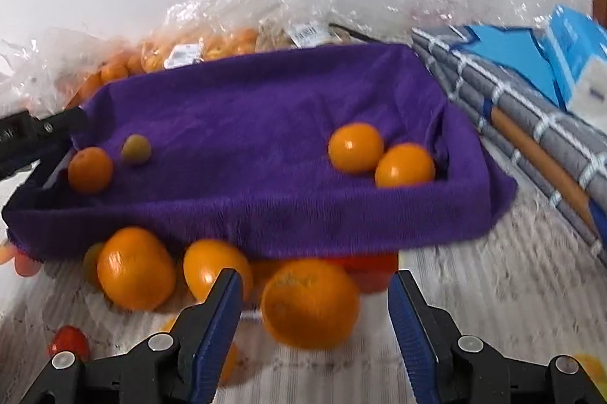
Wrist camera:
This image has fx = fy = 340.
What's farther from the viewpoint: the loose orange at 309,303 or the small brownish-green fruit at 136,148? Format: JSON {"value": "small brownish-green fruit"}
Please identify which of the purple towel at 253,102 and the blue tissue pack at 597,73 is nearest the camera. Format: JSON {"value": "blue tissue pack"}
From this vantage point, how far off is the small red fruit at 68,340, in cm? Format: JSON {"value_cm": 12.9}
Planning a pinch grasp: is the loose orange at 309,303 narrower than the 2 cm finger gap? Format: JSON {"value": false}
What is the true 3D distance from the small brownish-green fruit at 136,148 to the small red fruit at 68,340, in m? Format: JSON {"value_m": 0.158}
